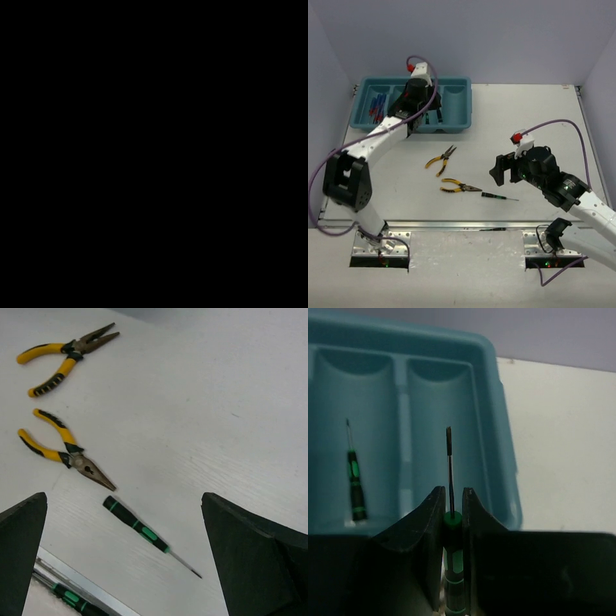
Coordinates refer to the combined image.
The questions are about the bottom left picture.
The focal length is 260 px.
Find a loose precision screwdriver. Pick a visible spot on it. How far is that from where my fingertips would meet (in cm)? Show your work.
Where the fingertips would meet: at (123, 501), depth ≈ 14.9 cm
Loose precision screwdriver: at (139, 529), depth ≈ 31.4 cm
Forward = object depth - fingertip depth = 31.4 - 14.9 = 16.5 cm
Right of the fingertips ≈ 1.8 cm
Down from the fingertips ≈ 6.1 cm
Straight-line distance = sqrt(forward^2 + right^2 + down^2) = sqrt(16.5^2 + 1.8^2 + 6.1^2) = 17.7 cm
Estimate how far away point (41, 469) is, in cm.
36.4
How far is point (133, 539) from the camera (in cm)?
32.3
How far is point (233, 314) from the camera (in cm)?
34.6
